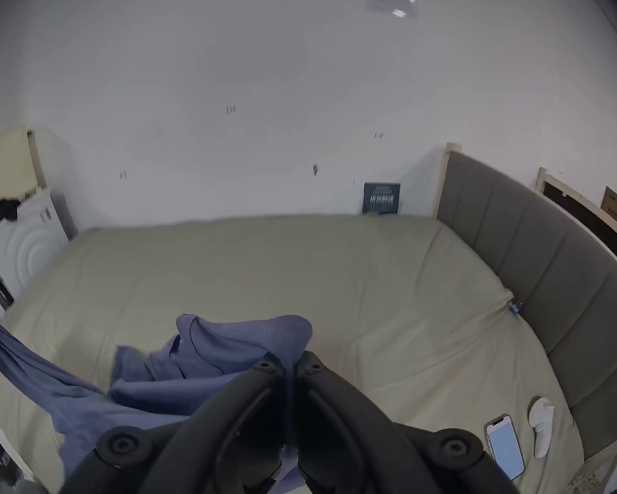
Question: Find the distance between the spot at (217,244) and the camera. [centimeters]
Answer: About 80 cm from the camera.

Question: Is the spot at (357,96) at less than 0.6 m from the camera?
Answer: No.

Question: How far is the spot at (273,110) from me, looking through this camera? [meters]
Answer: Its depth is about 0.83 m.

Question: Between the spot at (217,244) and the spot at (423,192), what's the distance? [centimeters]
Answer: approx 96 cm

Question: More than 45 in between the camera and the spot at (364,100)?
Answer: No.

